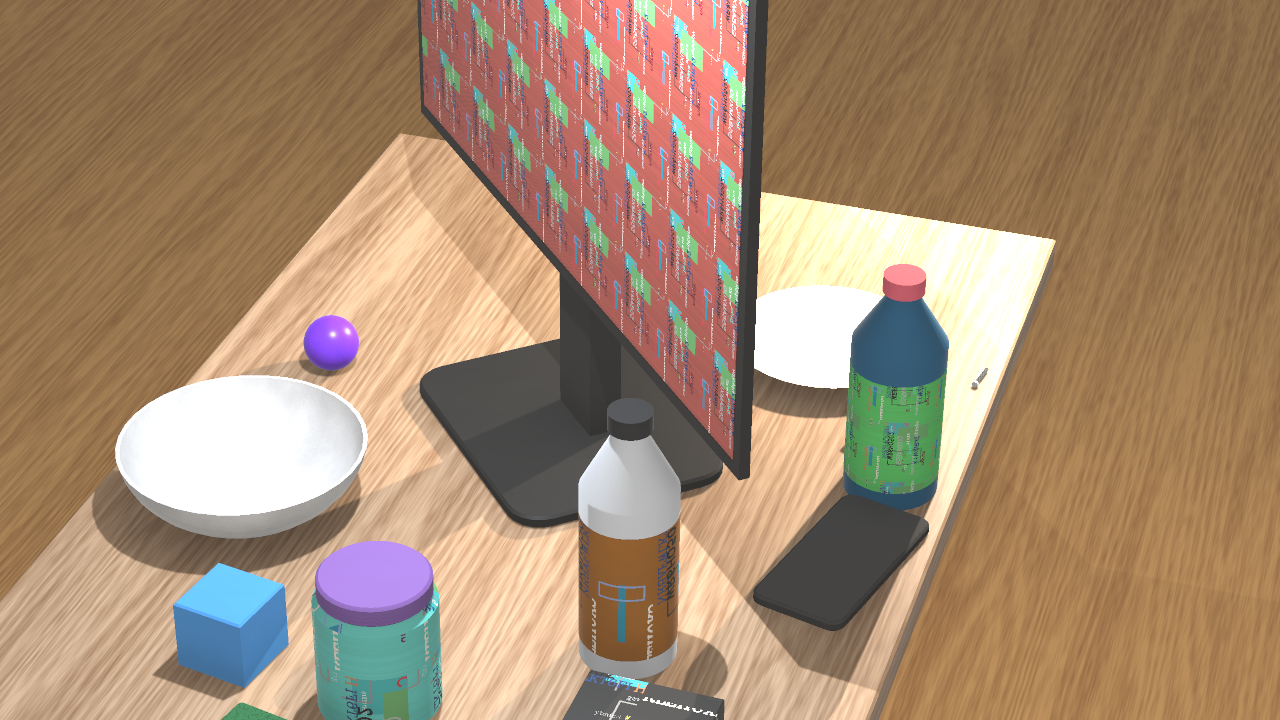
0.1 m wide hole, the bottle near (896, 396) pass or not
yes
Tell me the width of the ball near (331, 342) in the real world. (in metres)
0.04
Give me a length estimate for the bottle near (896, 396). (in metres)
0.18
